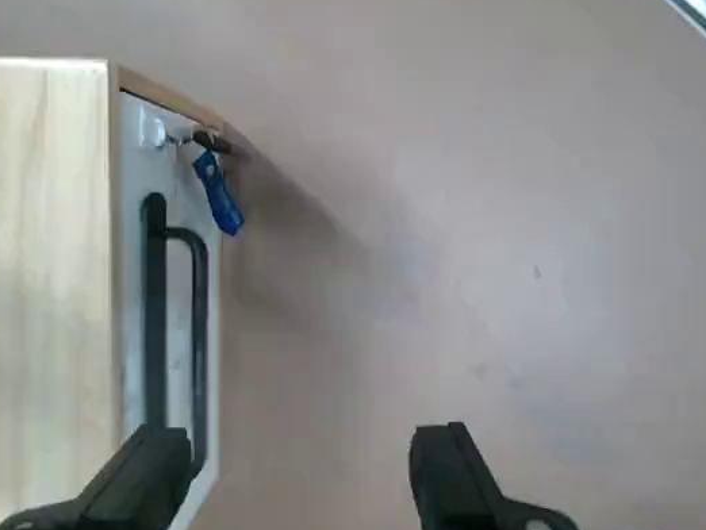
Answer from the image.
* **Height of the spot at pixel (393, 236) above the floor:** 0.0 centimeters
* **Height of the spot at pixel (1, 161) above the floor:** 20.5 centimeters
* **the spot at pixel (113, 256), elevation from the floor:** 19.9 centimeters
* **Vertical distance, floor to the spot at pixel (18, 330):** 20.4 centimeters
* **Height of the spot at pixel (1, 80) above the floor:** 20.7 centimeters
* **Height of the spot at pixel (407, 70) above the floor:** 0.0 centimeters
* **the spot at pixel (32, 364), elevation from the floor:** 20.4 centimeters
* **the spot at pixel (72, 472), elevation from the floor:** 20.6 centimeters
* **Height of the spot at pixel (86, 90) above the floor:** 20.6 centimeters
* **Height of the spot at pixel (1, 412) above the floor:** 20.4 centimeters
